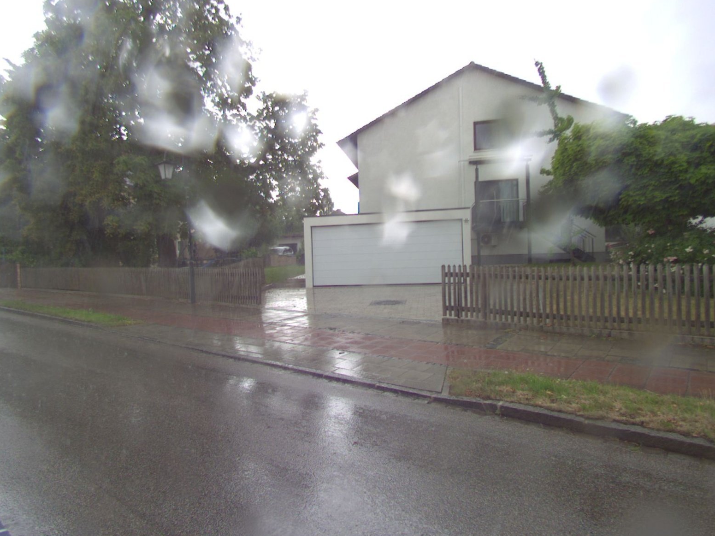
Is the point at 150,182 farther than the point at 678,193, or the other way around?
the point at 150,182

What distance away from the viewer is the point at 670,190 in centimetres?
987

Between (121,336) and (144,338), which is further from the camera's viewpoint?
(121,336)

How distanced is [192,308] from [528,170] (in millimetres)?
14700

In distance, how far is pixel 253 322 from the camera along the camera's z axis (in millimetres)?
10111

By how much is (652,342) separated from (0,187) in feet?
83.5

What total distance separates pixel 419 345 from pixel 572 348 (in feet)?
30.6

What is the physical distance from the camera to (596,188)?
1089 centimetres

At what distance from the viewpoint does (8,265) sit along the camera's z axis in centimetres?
2813

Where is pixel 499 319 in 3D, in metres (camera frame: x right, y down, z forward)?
(2.55, 0.91, 8.53)

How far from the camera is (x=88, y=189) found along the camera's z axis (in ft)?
52.6

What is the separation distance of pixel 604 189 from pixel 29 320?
15102 millimetres

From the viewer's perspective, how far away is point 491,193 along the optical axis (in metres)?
22.1

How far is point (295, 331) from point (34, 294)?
17.9 m

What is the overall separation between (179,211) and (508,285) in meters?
13.5

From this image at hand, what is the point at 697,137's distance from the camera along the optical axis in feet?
32.0

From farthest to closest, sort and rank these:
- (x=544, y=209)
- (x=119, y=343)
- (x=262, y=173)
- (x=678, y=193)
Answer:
(x=544, y=209), (x=262, y=173), (x=678, y=193), (x=119, y=343)

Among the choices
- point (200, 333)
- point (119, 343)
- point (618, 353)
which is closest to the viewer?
point (618, 353)

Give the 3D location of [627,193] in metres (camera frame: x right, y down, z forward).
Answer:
(5.73, -1.54, 10.25)

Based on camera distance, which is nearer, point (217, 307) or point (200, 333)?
point (200, 333)

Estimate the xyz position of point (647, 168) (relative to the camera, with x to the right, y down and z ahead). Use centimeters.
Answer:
(596, -199, 996)

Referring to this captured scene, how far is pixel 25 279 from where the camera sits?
23.0 metres

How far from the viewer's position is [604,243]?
70.0 ft
